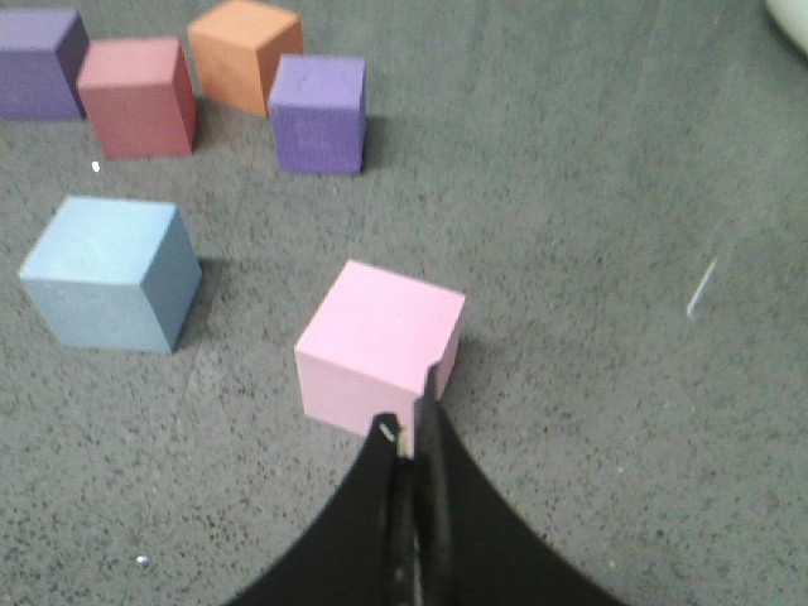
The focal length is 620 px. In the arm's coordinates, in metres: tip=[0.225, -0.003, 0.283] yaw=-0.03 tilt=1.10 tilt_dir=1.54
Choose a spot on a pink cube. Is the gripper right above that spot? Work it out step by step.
Pink cube: at (383, 325)
Spot straight below the gripper: below the picture
Offset right in the picture: about -0.013 m
Offset up in the picture: about 0.124 m
Picture right, in the arm's axes = (cos(yaw), sin(yaw)) = (cos(-0.03), sin(-0.03)) = (1.000, -0.030)
Picture up, in the arm's axes = (-sin(yaw), cos(yaw)) = (0.030, 1.000)
Move = offset right * picture right + offset up * picture up = -0.013 * (1.000, -0.030) + 0.124 * (0.030, 1.000) = (-0.009, 0.124) m
Goal = tip + move = (0.225, -0.003) + (-0.009, 0.124) = (0.216, 0.121) m
Length of the move = sqrt((-0.009)^2 + 0.124^2) = 0.124 m
Lined up (within 0.02 m)? 0.124 >= 0.02, so no
